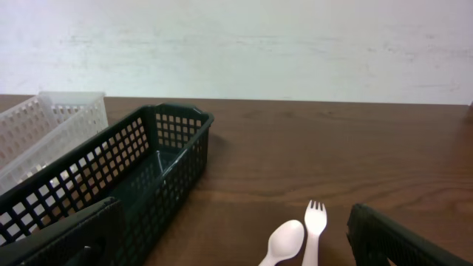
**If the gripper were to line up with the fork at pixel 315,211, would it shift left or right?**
Right.

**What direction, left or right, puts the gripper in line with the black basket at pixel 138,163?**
Left.

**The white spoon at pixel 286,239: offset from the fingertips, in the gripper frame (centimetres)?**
5.8 cm to the right / 14.9 cm down / 12.2 cm forward.

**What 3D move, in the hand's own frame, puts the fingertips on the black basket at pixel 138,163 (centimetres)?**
15.6 cm to the left / 13.5 cm down / 25.6 cm forward.

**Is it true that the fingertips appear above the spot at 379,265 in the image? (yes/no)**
Yes.

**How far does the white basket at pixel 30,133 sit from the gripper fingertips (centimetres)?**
42.6 cm.

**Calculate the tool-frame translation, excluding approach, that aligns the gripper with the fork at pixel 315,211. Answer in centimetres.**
10.1 cm to the right / 14.4 cm down.

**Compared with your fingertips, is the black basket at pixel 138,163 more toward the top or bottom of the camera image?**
Top.

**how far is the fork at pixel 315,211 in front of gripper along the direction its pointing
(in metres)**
0.160 m.

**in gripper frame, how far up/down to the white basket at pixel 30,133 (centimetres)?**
8.6 cm down.

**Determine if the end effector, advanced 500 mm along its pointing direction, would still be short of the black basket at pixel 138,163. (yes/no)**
No.

